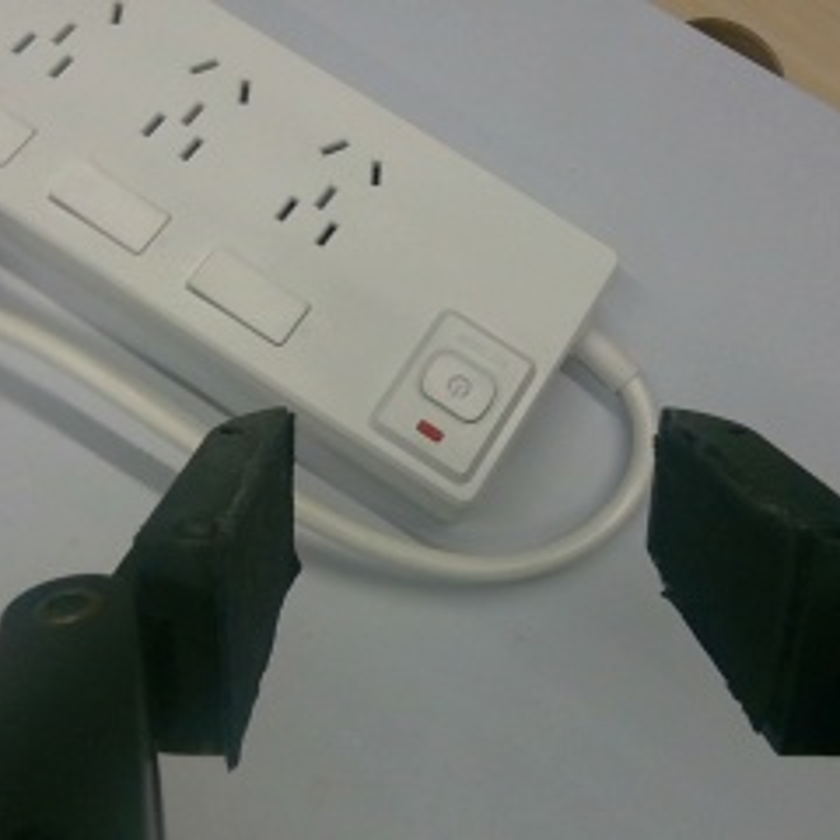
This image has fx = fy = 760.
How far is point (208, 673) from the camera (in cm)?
7.2
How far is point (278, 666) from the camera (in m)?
0.194
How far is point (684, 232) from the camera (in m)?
0.240
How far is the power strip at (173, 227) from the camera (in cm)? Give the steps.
Actual span ≈ 9.2 cm
Edge pixels: (113, 326), (283, 49)
Span in pixels = √((283 − 113)² + (326 − 49)²) = 325 px
Depth = focal length × actual span / span in pixels = 760 × 9.2 / 325 = 21.5 cm
